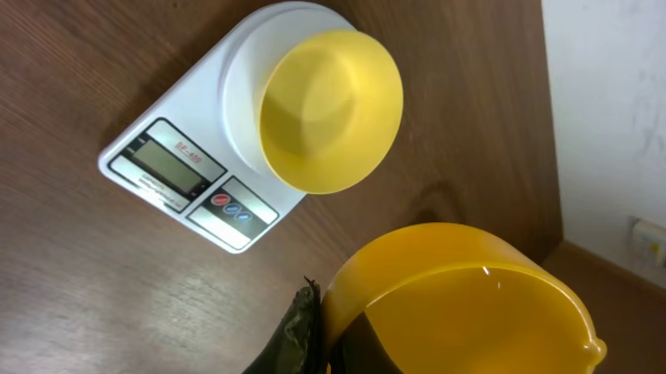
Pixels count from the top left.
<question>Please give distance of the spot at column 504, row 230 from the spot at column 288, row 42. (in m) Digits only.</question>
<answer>0.578</answer>
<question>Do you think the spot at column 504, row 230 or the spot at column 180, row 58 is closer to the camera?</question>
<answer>spot at column 180, row 58</answer>
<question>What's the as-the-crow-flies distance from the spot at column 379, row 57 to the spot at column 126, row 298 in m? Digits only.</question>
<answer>0.308</answer>
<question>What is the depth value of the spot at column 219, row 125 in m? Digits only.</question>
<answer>0.263</answer>
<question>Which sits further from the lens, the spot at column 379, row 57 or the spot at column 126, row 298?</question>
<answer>spot at column 126, row 298</answer>
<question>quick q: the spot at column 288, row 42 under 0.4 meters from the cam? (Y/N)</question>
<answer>Y</answer>
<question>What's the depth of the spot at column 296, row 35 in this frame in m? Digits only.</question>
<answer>0.250</answer>
